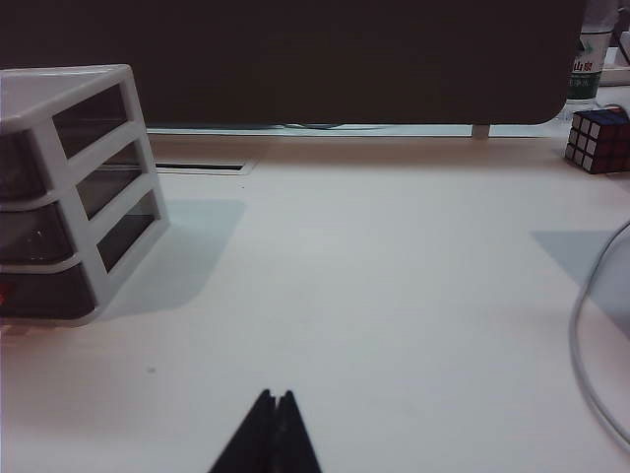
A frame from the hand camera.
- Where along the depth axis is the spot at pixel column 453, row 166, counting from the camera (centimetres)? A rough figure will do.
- 58 cm
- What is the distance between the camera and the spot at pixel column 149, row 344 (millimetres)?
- 321 mm
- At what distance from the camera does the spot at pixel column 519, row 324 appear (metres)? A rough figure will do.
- 0.32 m
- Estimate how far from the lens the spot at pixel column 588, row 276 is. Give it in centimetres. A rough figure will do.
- 37 cm
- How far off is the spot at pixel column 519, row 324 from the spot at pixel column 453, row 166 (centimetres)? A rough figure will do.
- 30 cm
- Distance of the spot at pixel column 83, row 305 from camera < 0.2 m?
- No
